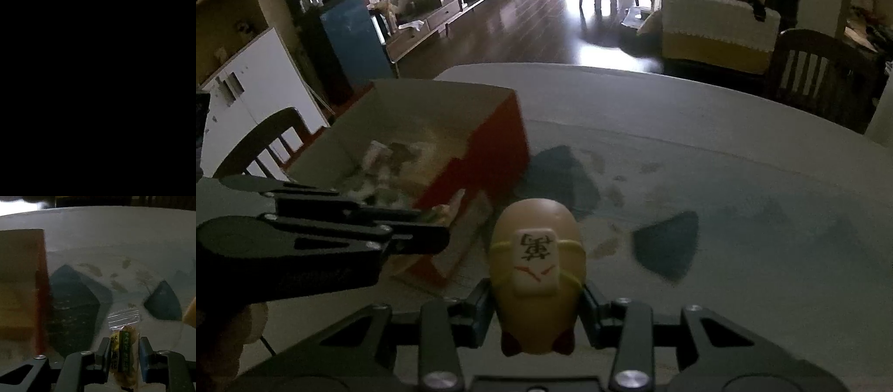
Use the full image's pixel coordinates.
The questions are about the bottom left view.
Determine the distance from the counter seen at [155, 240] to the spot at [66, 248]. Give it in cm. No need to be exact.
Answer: About 21 centimeters.
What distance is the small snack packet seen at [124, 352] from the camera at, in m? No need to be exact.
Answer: About 0.15 meters.
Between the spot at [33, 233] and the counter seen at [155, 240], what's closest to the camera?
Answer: The spot at [33, 233].
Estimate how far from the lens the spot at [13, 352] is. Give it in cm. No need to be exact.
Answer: About 25 centimeters.
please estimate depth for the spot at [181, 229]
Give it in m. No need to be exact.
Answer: About 0.54 meters.
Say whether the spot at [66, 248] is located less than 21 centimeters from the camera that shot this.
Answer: No.
